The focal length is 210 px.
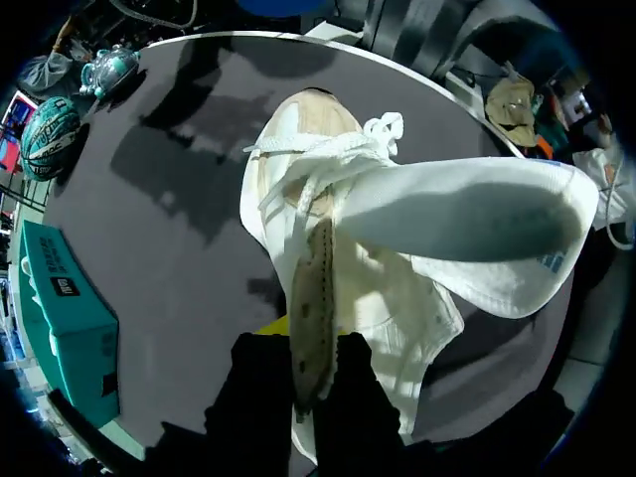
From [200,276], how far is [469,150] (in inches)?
17.45

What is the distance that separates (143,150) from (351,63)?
0.395 meters

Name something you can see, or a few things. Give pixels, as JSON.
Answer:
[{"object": "pale shoe", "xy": [328, 249]}]

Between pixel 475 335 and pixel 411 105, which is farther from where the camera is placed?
pixel 411 105

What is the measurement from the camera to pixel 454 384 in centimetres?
20.8

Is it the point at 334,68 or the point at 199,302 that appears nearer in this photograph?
the point at 199,302

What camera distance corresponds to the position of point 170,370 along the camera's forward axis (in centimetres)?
20.6

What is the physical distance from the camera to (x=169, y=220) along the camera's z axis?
234 millimetres

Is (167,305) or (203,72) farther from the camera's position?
(203,72)

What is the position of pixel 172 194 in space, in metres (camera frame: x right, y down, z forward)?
(-0.190, -0.060, 0.239)

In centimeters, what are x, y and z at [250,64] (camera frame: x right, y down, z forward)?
(-11.0, -31.7, 27.4)

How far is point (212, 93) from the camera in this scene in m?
0.264

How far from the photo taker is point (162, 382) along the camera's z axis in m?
0.202

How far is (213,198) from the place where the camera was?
23.8cm

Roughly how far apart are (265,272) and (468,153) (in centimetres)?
35.8

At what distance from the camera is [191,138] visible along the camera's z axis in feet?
0.823

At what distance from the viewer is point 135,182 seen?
9.52 inches

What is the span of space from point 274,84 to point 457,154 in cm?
30.8
